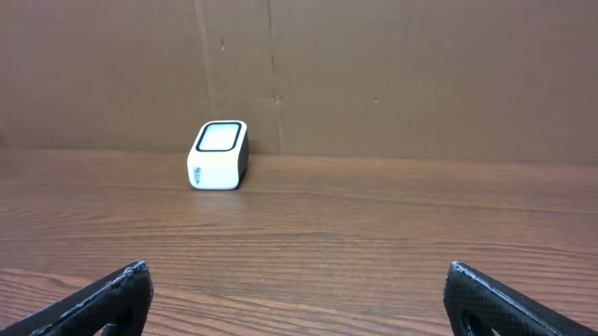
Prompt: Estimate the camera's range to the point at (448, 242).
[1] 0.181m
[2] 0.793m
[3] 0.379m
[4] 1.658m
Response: [3]

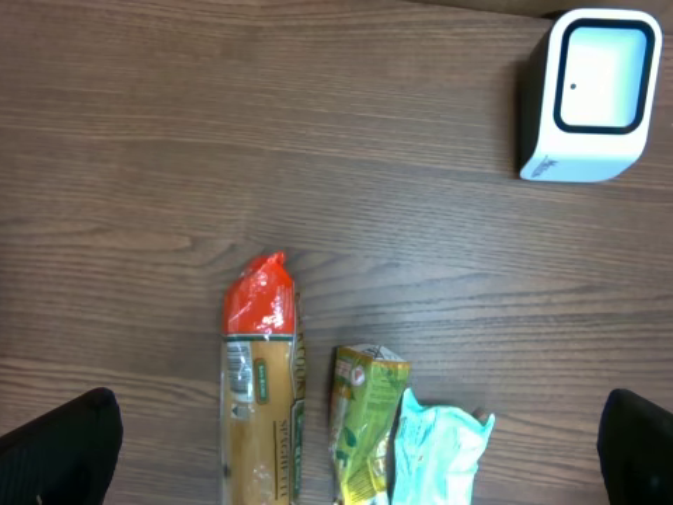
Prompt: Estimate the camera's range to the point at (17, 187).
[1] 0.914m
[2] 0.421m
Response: [2]

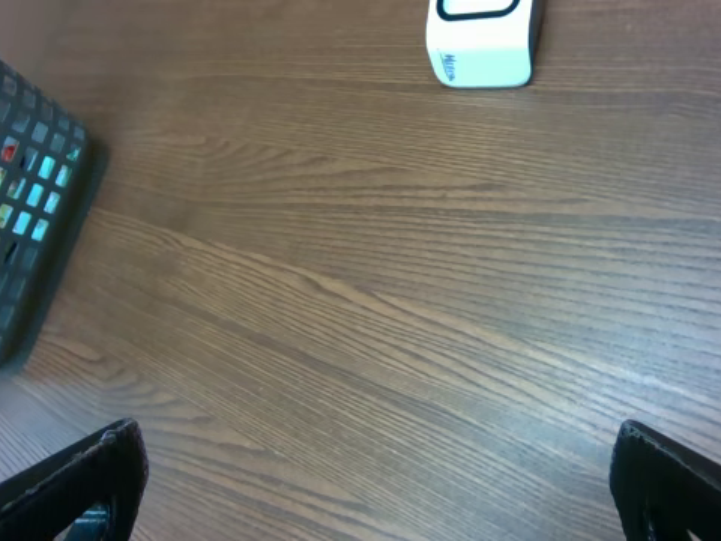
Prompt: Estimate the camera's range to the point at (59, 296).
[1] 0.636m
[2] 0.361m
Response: [1]

